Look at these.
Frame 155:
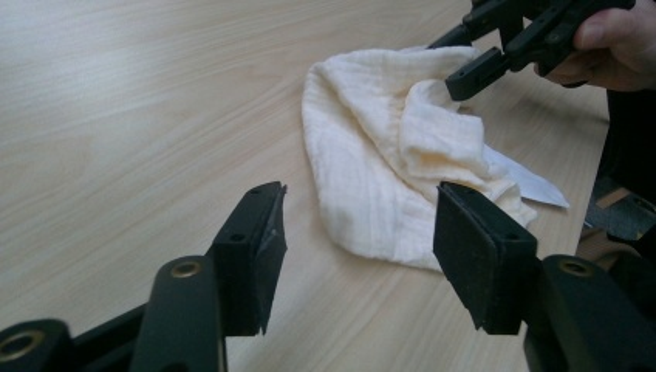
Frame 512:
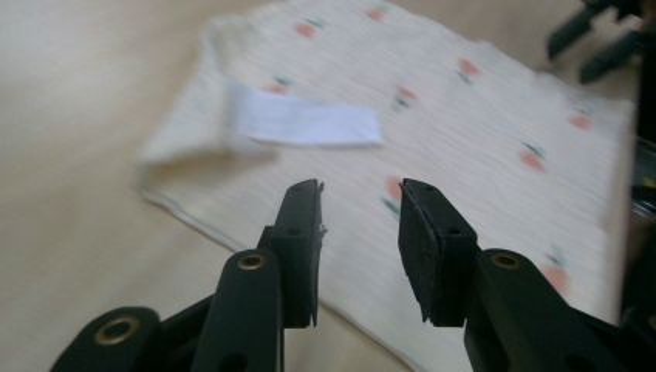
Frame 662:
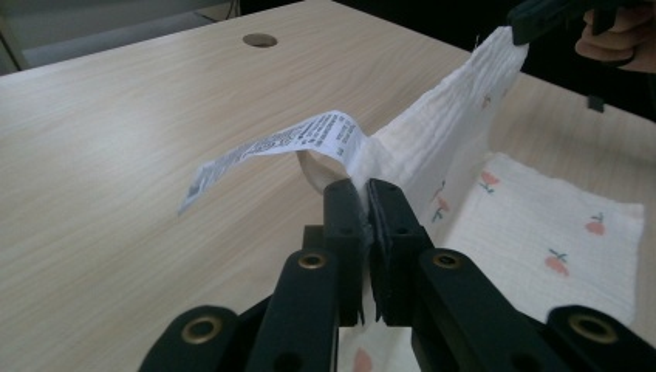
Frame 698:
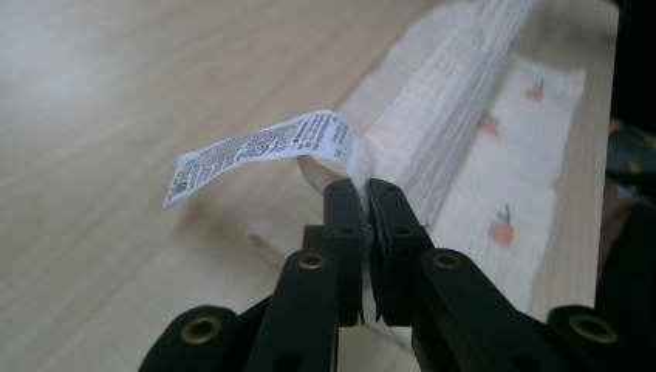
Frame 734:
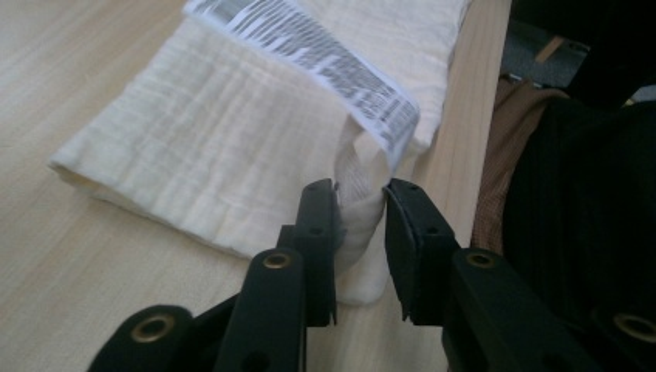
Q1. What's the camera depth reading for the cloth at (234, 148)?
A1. 15.2 centimetres

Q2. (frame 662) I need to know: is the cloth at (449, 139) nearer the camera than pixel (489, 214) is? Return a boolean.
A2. true

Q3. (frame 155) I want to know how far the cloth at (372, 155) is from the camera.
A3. 22.7 centimetres

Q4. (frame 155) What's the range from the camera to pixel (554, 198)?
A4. 24.8 centimetres

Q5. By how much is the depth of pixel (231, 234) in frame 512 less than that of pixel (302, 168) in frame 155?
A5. 4.6 centimetres

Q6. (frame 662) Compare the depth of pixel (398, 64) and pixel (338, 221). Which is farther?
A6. pixel (398, 64)

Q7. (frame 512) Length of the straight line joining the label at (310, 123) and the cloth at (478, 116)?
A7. 12.7 centimetres

